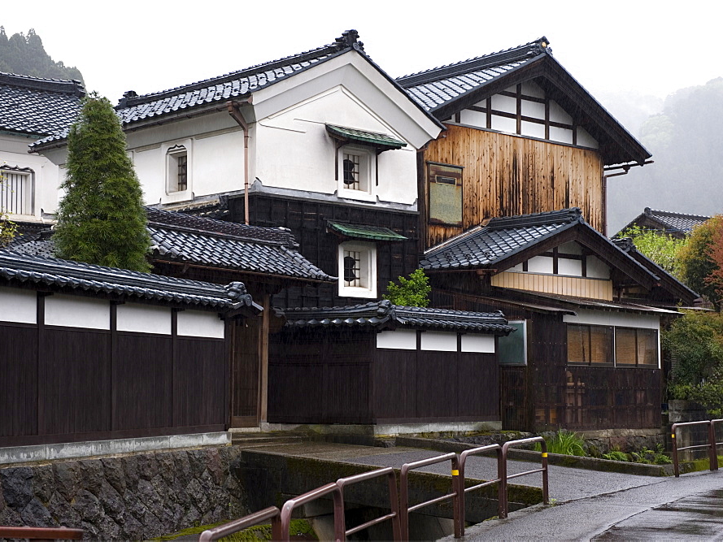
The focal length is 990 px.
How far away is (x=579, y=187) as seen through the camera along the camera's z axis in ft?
107

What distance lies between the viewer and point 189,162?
25.5 meters

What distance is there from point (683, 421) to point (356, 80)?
14.4 metres

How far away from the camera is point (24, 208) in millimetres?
31115

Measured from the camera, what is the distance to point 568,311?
80.2 feet

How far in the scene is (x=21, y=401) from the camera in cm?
1371

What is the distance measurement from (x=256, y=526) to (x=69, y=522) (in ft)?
12.5

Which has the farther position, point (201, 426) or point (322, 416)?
point (322, 416)

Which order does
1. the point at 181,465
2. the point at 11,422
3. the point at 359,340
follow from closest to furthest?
1. the point at 11,422
2. the point at 181,465
3. the point at 359,340

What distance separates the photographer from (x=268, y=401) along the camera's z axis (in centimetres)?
2264

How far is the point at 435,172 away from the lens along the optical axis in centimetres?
2824

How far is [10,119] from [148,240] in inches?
594

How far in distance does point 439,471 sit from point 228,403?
17.0 ft

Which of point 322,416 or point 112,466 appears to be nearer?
point 112,466

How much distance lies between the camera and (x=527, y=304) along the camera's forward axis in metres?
24.9

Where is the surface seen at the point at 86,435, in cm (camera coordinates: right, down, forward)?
(-410, 246, 1480)

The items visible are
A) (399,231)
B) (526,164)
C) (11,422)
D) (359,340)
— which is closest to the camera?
(11,422)

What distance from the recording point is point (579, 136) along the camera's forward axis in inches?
1292

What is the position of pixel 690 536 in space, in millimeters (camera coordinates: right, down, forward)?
(3988, 3220, 11908)

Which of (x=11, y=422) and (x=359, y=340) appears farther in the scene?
(x=359, y=340)

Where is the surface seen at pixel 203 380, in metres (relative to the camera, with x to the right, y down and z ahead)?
(-2.79, 1.94, 17.54)

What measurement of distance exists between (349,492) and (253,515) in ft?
31.5

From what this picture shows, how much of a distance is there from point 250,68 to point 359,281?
22.1 ft
